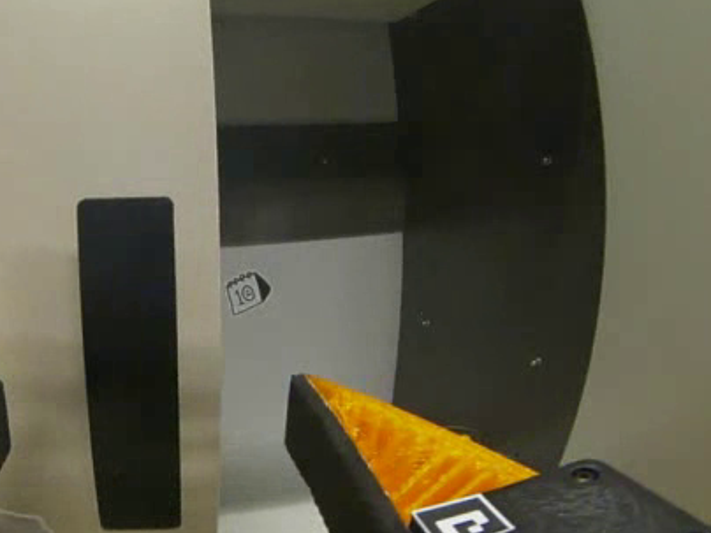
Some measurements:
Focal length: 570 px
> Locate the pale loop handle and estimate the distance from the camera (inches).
no pale loop handle in this image
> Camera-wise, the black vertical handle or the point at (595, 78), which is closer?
the black vertical handle
